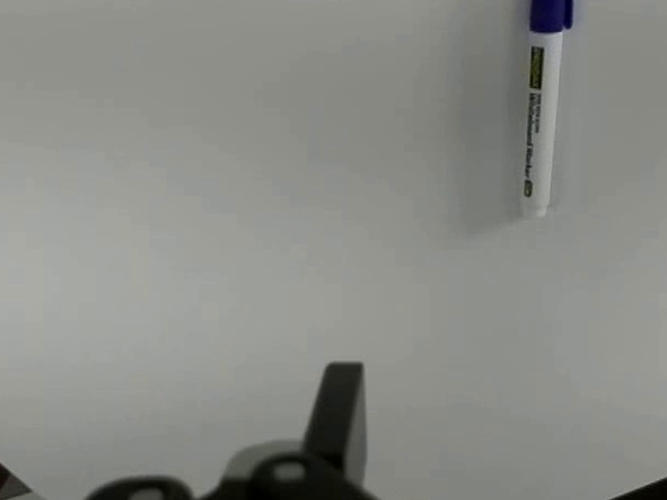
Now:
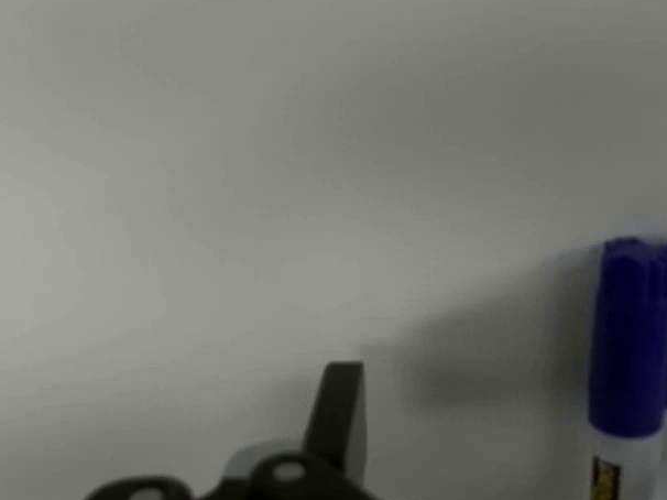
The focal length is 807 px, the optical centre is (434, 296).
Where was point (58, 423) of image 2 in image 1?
[274, 41]
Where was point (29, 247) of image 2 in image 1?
out of view
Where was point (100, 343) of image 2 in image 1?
out of view
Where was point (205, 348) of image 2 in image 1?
out of view
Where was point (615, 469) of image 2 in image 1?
[540, 50]
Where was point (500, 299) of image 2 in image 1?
out of view
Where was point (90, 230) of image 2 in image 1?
out of view
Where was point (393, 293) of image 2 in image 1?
out of view
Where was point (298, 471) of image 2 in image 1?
on the gripper
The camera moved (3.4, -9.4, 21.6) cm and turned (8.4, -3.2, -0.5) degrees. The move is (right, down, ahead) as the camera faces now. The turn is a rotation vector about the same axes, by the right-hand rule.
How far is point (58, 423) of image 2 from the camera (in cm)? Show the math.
Same point in image 1: (274, 41)
Lens distortion: small
With the camera's turn undone = (274, 41) rotated by (-8.4, 3.2, 0.5) degrees = (327, 167)
Disparity in x = 327 - 58 = 269 px
Pixels from centre = 327 - 434 = -107 px
Depth = (focal length * move right - pixels from centre * move ahead) / disparity = (807 * 3.4 - (-107) * 21.6) / 269 = (2743.8 - (-2311.2)) / 269 = 5055 / 269 = 18.8 cm
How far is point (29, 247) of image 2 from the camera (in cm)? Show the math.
Same point in image 1: out of view, so can't triangulate
Depth ~ 17.0 cm
